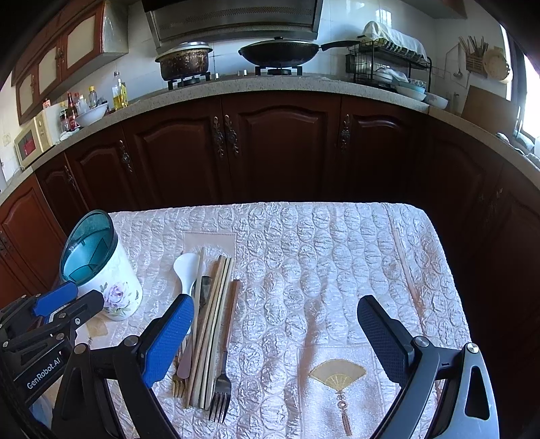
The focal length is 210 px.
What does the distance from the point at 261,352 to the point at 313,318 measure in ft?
0.273

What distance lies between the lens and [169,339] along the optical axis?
7.9 cm

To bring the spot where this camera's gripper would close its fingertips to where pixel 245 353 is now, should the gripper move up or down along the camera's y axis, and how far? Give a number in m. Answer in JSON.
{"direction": "down", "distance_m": 0.106}

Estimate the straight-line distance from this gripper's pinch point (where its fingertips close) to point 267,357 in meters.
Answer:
0.147

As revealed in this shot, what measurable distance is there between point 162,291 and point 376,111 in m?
0.825

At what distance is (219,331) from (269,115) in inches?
25.07

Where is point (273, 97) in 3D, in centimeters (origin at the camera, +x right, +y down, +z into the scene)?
(0.5, -45.4, 55.3)

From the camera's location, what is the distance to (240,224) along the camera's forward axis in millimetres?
354

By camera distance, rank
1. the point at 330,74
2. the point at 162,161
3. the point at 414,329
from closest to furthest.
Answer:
1. the point at 414,329
2. the point at 162,161
3. the point at 330,74

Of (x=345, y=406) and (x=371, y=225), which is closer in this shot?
(x=345, y=406)

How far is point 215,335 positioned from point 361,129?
0.765 metres

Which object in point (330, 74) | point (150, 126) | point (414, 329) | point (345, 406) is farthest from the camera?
point (330, 74)

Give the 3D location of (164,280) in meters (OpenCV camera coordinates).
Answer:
(-0.181, 0.067, 0.314)

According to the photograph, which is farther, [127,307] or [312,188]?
[312,188]

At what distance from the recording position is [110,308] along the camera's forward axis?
228 millimetres

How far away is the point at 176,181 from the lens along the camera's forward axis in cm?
73.8

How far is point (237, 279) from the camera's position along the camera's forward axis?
31.3 centimetres

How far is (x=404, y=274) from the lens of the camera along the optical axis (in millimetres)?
294

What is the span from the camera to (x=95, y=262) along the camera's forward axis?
24.5 centimetres

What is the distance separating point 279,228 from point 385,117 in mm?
643

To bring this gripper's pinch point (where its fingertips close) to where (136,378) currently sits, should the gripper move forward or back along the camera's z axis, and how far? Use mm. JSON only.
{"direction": "back", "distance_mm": 83}

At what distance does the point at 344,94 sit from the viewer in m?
0.535

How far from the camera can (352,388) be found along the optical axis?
19.0cm

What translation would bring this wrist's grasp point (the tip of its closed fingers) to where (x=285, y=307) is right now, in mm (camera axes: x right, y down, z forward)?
(18, 58, 153)

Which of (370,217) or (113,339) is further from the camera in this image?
(370,217)

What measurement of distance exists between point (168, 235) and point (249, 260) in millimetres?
163

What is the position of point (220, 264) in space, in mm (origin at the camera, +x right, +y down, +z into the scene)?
(-83, 39, 324)
